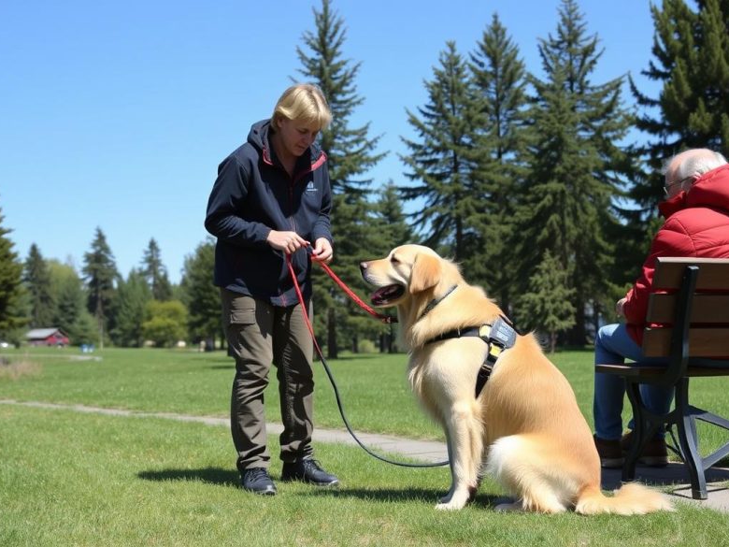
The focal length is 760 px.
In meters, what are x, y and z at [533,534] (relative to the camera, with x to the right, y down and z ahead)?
(0.80, 1.23, 3.59)

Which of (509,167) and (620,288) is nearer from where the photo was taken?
(620,288)

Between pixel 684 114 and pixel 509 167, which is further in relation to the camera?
pixel 509 167

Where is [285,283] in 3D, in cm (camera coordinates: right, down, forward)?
(-54, 7, 527)

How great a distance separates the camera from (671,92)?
29.7 meters

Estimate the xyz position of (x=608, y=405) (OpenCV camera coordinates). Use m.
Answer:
(1.78, 0.96, 5.54)

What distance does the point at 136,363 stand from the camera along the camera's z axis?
3982 cm

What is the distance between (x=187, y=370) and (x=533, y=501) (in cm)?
2522

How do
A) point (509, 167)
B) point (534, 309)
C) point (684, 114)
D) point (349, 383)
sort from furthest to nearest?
point (509, 167) → point (534, 309) → point (684, 114) → point (349, 383)

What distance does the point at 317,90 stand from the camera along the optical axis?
5145mm

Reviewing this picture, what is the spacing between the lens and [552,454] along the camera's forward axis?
4149 mm

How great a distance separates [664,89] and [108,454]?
28.6 m

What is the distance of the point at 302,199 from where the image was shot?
5.39 meters

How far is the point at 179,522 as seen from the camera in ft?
13.2

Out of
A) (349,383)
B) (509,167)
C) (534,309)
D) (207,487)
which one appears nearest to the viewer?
(207,487)

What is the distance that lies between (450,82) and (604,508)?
41708 millimetres

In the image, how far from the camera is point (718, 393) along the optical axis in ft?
35.5

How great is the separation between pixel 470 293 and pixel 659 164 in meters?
29.8

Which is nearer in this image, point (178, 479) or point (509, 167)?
point (178, 479)

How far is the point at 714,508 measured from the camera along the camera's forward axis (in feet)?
13.9

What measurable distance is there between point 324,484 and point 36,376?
799 inches

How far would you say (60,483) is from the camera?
205 inches

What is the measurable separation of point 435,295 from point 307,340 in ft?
3.96
